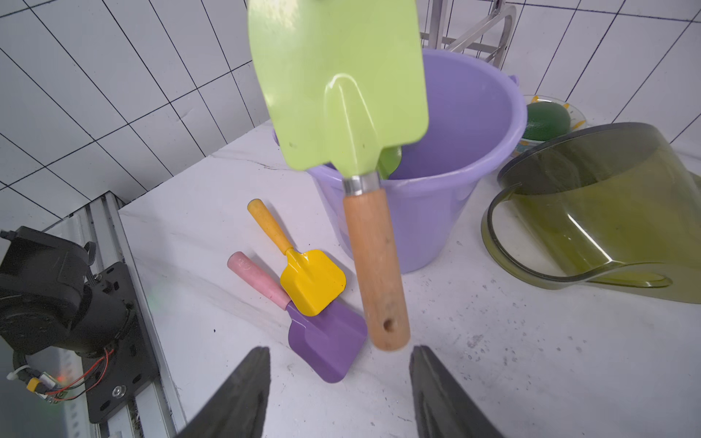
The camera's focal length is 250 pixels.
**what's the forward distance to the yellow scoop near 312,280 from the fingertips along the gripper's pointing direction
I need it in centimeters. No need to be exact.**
19cm

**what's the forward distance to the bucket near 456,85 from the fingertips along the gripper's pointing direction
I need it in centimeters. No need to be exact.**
25cm

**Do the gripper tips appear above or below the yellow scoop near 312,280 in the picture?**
below

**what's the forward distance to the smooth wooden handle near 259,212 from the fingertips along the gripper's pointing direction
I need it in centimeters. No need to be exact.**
28cm

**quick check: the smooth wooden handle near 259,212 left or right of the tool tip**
left

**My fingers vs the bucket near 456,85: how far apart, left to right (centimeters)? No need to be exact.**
13cm right

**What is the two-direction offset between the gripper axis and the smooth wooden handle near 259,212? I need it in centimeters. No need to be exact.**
13cm left / 7cm down

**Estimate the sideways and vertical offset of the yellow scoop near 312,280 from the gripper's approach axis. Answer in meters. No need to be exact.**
0.04m left / 0.12m down

